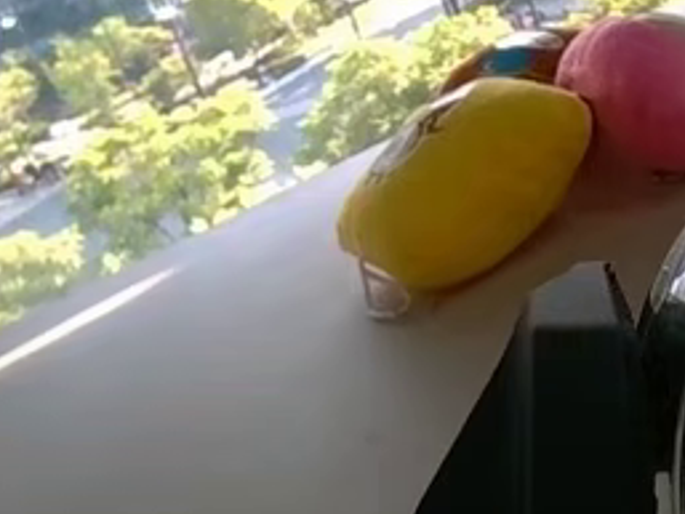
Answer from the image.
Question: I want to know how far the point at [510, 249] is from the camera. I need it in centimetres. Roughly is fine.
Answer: 37 centimetres.

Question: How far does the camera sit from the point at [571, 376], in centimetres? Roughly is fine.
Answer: 7 centimetres.

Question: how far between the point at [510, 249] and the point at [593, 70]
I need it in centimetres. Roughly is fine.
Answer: 7 centimetres.

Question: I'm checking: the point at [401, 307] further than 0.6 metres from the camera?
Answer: Nope.

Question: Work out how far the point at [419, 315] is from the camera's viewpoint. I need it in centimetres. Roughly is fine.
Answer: 36 centimetres.

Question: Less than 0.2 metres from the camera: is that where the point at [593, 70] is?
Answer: Nope.

